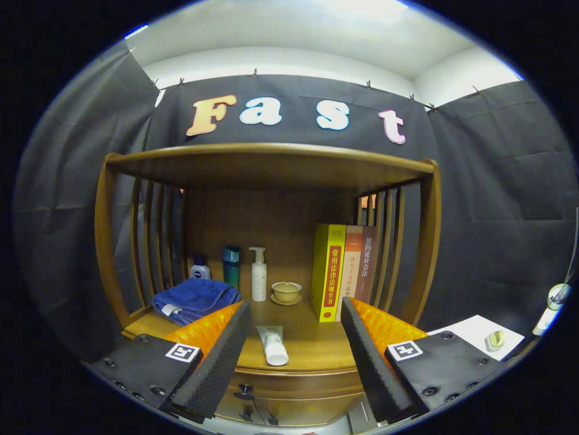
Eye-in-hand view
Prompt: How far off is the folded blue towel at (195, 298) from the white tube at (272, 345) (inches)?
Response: 8.6 inches

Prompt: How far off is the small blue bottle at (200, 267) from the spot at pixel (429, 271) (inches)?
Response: 23.2 inches

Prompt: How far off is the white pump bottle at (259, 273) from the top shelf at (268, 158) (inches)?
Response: 15.6 inches

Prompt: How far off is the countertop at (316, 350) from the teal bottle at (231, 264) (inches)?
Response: 14.0 inches

